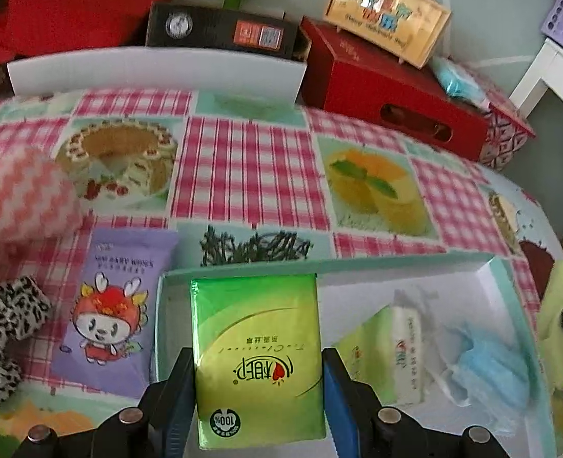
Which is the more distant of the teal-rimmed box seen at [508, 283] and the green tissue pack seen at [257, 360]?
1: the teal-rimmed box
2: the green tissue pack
1

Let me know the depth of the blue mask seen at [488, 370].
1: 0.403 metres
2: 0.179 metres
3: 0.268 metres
2

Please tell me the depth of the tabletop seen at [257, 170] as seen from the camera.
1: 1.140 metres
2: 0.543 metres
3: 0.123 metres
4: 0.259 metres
4

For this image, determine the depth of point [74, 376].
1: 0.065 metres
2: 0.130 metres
2

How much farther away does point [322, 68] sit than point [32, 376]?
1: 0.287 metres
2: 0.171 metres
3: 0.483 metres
1

